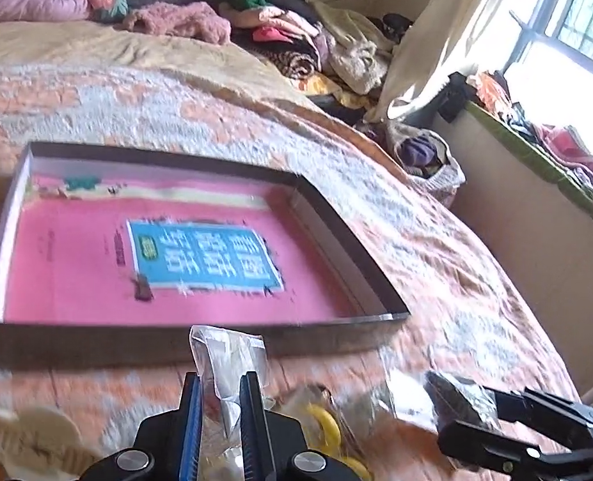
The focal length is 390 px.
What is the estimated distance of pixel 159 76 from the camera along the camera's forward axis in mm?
738

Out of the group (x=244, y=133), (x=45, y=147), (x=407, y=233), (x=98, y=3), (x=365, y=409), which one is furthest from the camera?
(x=98, y=3)

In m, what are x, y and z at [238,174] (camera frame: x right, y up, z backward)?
(-0.062, 0.073, -0.429)

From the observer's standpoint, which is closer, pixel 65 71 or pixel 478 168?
pixel 65 71

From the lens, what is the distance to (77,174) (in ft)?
1.107

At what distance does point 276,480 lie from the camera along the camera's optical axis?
0.066 metres

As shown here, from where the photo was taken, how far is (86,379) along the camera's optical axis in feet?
0.606

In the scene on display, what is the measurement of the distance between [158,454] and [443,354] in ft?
1.146

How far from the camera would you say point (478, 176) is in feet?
6.014

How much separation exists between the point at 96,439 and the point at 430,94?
2.026 meters

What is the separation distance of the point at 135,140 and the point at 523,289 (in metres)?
1.741

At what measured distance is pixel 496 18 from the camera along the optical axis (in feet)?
5.109

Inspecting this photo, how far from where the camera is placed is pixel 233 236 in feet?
1.179

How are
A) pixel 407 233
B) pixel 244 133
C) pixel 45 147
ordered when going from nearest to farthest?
pixel 45 147
pixel 407 233
pixel 244 133

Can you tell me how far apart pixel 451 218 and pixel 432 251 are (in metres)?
0.161

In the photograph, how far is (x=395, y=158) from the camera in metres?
1.625

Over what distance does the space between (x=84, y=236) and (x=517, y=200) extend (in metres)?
1.858

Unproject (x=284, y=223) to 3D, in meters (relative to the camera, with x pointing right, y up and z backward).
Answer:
(-0.013, 0.019, -0.428)

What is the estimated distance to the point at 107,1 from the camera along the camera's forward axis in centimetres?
117.6

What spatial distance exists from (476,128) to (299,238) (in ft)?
5.974

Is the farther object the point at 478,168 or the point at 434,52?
the point at 478,168

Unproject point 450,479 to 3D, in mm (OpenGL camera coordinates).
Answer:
(128, -174, -246)

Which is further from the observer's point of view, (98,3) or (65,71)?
(98,3)
